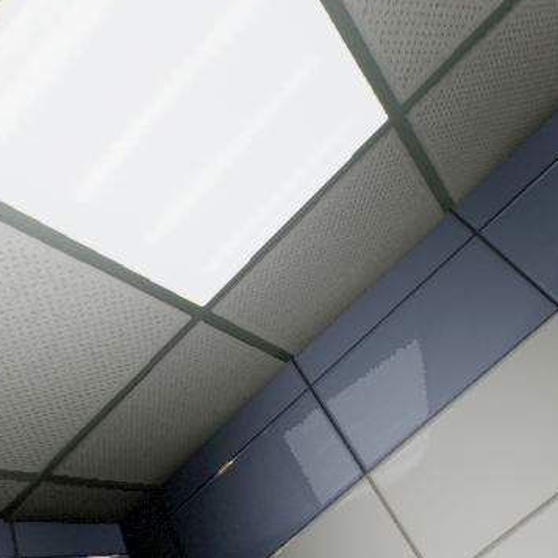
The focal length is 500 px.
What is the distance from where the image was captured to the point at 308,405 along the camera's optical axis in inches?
87.9

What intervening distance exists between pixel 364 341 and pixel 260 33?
4.09 ft

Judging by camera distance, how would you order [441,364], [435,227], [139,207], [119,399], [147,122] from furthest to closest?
[435,227] > [119,399] > [441,364] > [139,207] > [147,122]

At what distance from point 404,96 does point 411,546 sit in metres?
1.60

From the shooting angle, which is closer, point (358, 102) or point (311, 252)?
point (358, 102)

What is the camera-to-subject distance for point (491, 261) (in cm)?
200

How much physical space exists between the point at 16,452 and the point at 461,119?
2.12 meters

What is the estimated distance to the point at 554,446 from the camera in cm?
155

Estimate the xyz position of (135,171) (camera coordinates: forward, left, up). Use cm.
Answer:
(155, 39, 28)

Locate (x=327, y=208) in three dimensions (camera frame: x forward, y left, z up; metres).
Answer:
(1.92, -0.19, 0.25)

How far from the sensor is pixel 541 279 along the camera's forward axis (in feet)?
6.05

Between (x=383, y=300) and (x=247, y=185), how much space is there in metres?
0.86

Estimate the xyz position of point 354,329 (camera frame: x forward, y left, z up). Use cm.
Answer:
(226, -35, -24)

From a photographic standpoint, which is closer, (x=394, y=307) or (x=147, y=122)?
(x=147, y=122)

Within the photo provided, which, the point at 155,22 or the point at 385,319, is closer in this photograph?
the point at 155,22

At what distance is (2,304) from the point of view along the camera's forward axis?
162cm

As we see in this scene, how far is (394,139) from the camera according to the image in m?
1.86

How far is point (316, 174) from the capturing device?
1807 mm

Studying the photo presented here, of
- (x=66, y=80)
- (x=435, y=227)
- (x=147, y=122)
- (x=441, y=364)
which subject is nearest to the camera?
(x=66, y=80)

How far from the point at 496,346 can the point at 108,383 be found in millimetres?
1502

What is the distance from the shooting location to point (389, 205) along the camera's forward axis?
6.71 ft

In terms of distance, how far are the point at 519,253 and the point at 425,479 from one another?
3.20 feet

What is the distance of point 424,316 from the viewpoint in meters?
2.08
